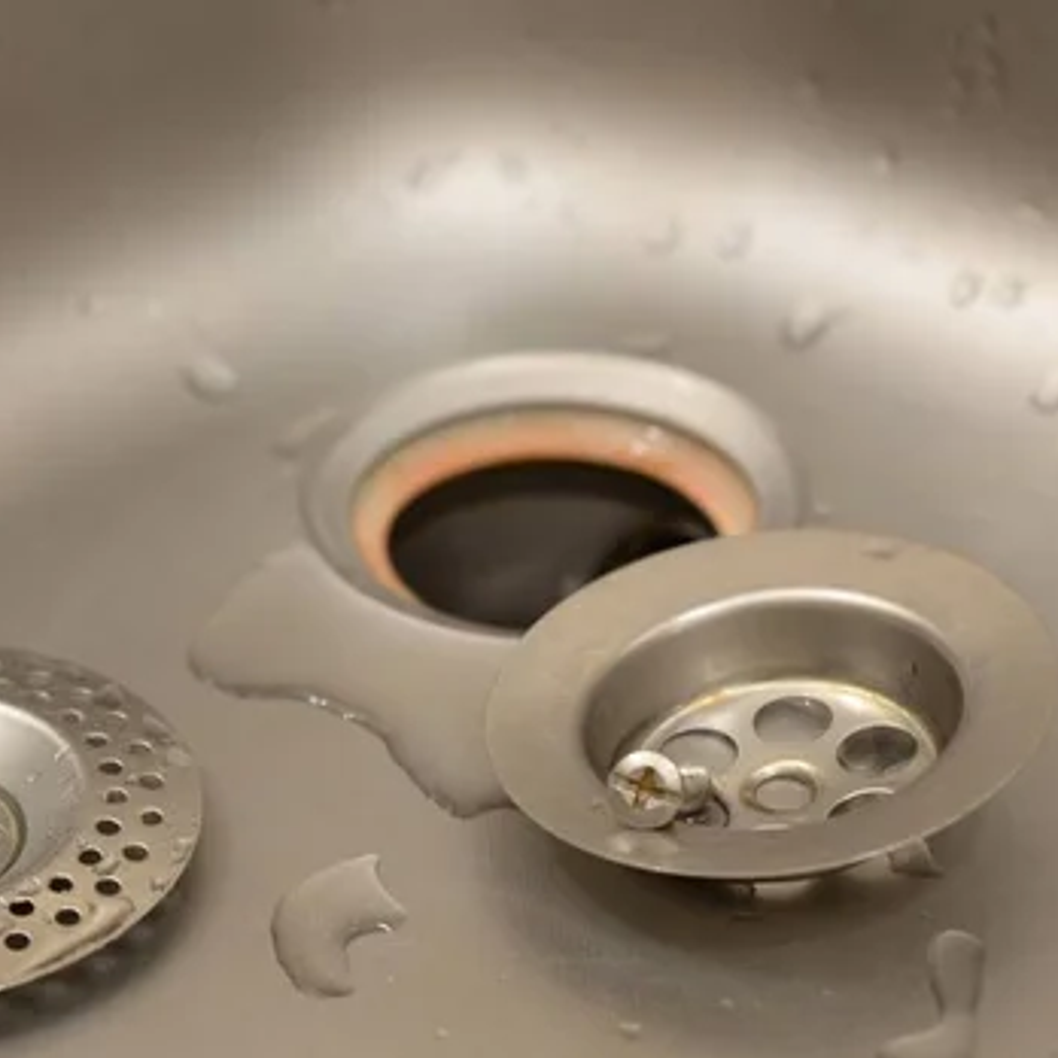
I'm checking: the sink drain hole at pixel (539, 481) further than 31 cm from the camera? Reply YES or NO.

YES.

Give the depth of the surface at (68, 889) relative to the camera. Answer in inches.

Roughly 18.0 in.

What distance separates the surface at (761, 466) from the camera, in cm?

Roughly 53.5 cm.

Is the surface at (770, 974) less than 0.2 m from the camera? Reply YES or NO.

NO.

